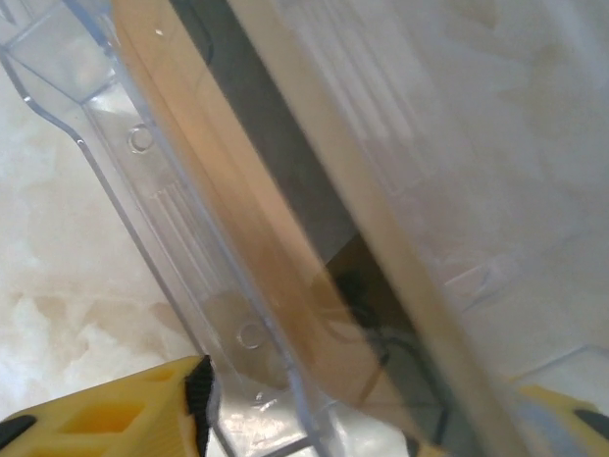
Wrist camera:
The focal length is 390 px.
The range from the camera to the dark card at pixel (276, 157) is 104 millimeters.
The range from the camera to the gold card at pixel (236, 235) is 106 millimeters.
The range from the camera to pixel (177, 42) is 105 millimeters.
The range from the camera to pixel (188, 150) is 106 millimeters.
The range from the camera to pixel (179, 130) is 106 millimeters.
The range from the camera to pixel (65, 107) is 109 millimeters.
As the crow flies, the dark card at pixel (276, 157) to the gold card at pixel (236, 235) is 24 millimeters.
